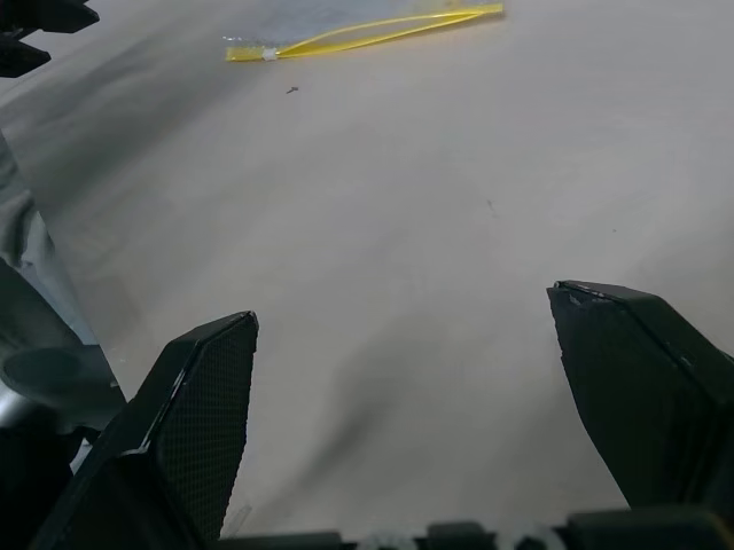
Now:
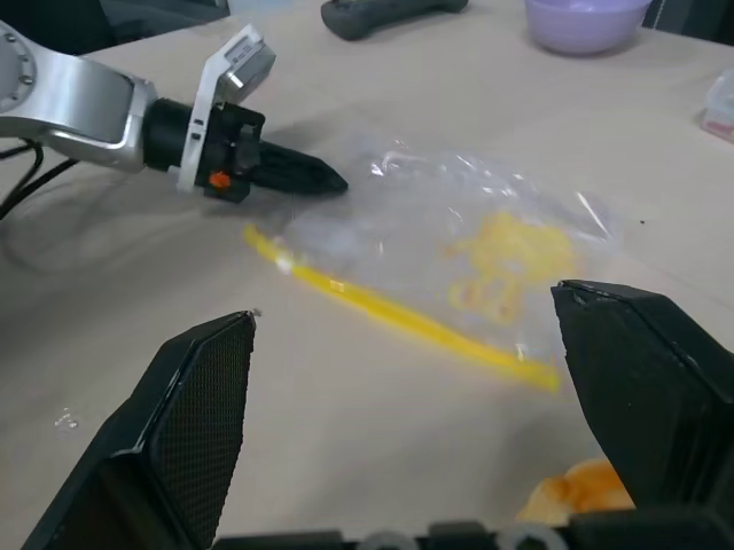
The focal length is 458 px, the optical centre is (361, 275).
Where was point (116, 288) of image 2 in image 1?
[179, 98]
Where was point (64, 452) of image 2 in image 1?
[165, 185]
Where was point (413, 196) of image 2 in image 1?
out of view
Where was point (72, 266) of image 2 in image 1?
[141, 96]
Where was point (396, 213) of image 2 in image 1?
out of view
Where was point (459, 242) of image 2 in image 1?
out of view
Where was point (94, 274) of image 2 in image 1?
[159, 96]
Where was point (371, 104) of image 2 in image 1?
out of view
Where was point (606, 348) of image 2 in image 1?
on the gripper
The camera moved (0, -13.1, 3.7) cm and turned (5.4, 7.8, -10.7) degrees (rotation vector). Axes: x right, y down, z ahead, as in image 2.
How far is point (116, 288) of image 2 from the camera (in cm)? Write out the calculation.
Match in image 1: (179, 98)
Lens distortion: small
With the camera's turn undone = (179, 98) rotated by (-5.4, -7.8, 10.7) degrees = (145, 100)
Disparity in y = 100 − 288 = -188 px
Pixels from centre = 100 − 275 = -175 px
Depth = (focal length × move down − pixels from centre × move ahead) / disparity = (458 × (-13.1) − (-175) × 3.7) / (-188) = (-5999.8 − (-647.5)) / (-188) = -5352.3 / (-188) = 28.5 cm
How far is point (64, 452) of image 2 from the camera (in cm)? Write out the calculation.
Match in image 1: (165, 185)
Lens distortion: small
With the camera's turn undone = (165, 185) rotated by (-5.4, -7.8, 10.7) degrees = (109, 182)
Disparity in y = 182 − 452 = -270 px
Pixels from centre = 182 − 275 = -93 px
Depth = (focal length × move down − pixels from centre × move ahead) / disparity = (458 × (-13.1) − (-93) × 3.7) / (-270) = (-5999.8 − (-344.1)) / (-270) = -5655.7 / (-270) = 20.9 cm
